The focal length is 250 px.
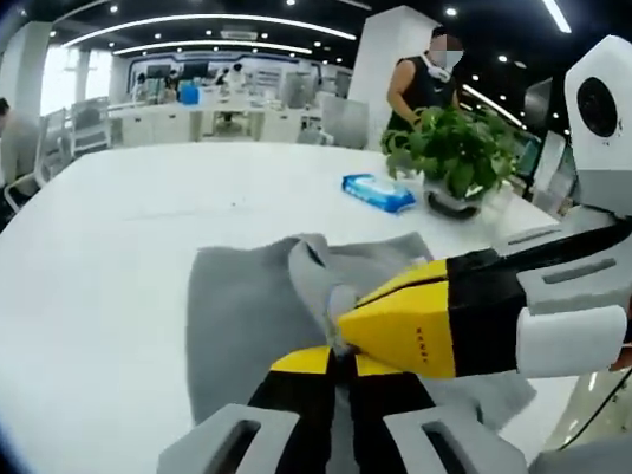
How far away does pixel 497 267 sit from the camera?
6.8 cm

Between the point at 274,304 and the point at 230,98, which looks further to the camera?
the point at 230,98

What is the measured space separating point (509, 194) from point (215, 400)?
0.747 m

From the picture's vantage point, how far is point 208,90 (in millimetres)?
2333

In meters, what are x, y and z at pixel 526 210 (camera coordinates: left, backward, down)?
(-1.090, -0.963, -0.148)

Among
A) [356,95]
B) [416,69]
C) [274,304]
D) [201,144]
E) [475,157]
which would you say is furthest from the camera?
[356,95]

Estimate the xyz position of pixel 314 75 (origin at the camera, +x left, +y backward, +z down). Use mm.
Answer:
(100, -4748, -3600)

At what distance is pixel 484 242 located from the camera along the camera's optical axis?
1.735 feet

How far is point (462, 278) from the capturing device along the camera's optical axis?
0.071 metres

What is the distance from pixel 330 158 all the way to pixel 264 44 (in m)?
5.309

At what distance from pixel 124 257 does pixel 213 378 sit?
245 mm

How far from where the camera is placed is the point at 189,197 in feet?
1.572

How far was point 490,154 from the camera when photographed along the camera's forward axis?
18.08 inches

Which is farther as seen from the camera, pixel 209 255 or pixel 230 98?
pixel 230 98

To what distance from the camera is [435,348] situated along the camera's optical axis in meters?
0.060

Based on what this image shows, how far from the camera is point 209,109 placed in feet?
7.524

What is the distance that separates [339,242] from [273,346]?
238 millimetres

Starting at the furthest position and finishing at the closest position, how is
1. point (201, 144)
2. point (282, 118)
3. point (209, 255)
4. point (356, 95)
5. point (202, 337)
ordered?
point (356, 95) > point (282, 118) > point (201, 144) > point (209, 255) > point (202, 337)

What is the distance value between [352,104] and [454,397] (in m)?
2.392

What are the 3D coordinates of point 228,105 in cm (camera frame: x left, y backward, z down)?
(101.8, -245.1, -148.4)

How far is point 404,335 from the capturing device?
0.222 ft

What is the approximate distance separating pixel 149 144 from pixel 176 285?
7.846 feet

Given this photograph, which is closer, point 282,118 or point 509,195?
point 509,195
